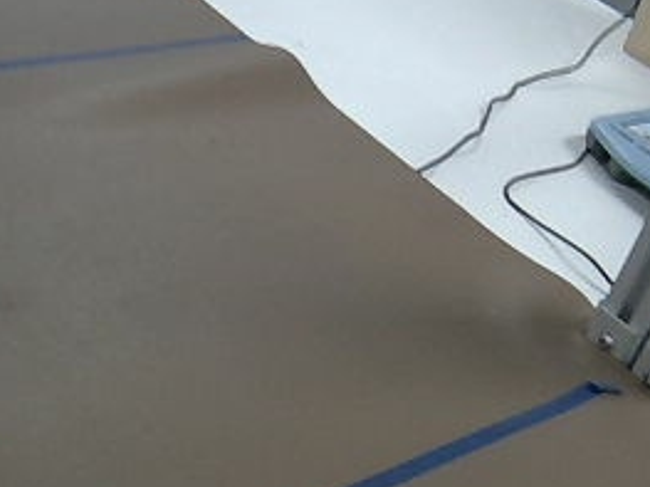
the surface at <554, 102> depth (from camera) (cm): 117
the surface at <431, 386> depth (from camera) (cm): 58
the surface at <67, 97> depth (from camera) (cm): 73
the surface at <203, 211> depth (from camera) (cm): 67
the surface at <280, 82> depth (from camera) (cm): 82
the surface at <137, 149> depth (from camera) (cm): 70
